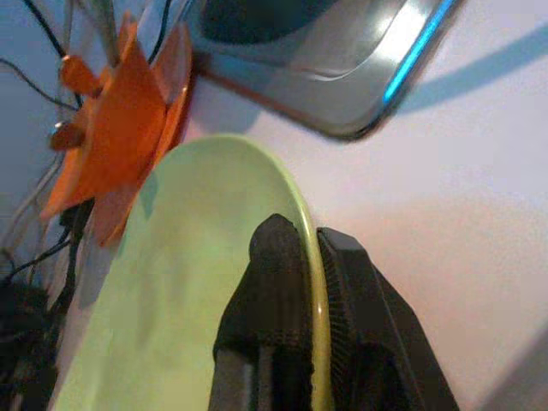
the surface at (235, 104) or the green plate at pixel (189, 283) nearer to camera The green plate at pixel (189, 283)
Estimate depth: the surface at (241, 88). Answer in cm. Roughly 22.2 cm
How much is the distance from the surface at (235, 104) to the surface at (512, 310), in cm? Roughly 18.4 cm
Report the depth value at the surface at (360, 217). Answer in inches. Roughly 4.7 in
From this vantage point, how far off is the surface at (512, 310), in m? Roughly 0.080 m
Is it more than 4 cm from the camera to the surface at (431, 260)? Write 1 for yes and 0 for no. 1
